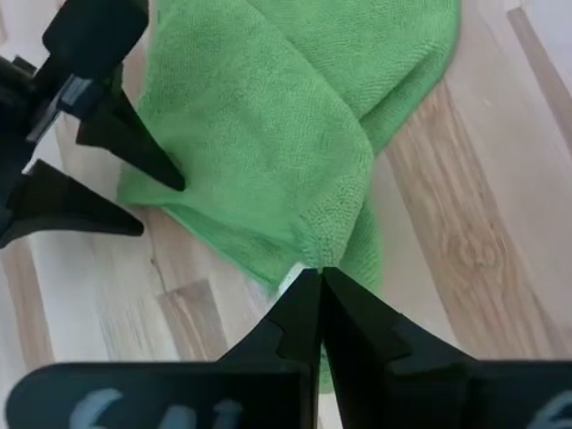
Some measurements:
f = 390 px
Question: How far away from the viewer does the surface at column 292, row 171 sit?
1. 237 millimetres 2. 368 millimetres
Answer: 1

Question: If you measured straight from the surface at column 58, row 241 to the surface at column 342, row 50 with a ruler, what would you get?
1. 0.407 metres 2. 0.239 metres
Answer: 2

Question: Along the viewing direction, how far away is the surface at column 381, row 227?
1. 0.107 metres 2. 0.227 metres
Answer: 2

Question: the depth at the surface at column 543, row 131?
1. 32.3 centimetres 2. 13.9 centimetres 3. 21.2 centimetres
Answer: 3

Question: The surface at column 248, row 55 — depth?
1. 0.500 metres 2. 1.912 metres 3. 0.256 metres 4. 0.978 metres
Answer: 3

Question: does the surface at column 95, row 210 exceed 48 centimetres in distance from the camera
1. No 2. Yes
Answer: 1

